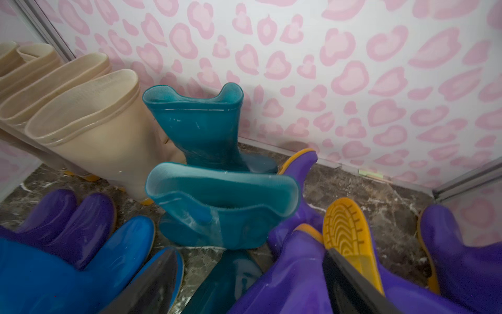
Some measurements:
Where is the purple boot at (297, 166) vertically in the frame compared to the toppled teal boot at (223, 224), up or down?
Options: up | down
up
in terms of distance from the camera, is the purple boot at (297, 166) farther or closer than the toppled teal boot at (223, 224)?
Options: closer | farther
farther
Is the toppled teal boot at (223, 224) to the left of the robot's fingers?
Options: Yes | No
Yes
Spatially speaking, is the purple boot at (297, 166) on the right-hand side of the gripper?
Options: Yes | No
Yes
